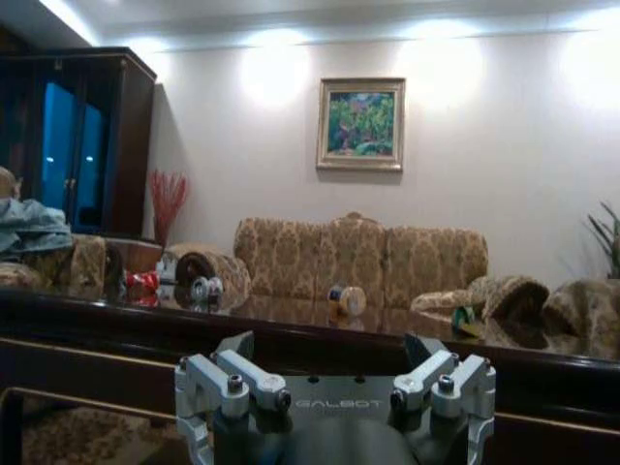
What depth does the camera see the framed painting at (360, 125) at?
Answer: 282 centimetres.
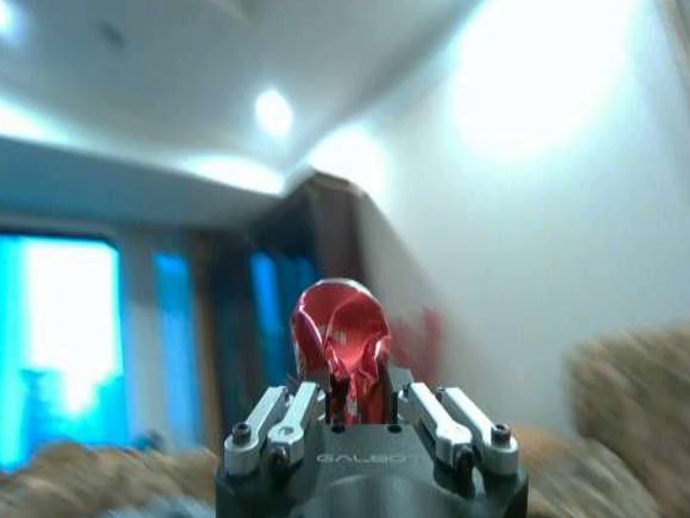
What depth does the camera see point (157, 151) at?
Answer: 214 centimetres.
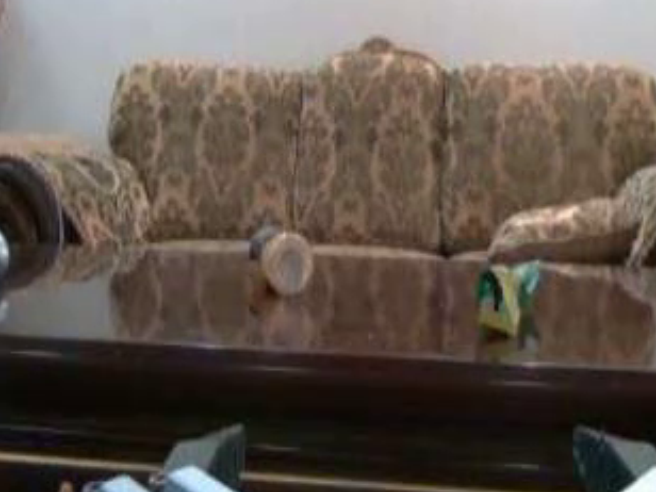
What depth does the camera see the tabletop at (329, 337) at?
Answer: 71 centimetres.
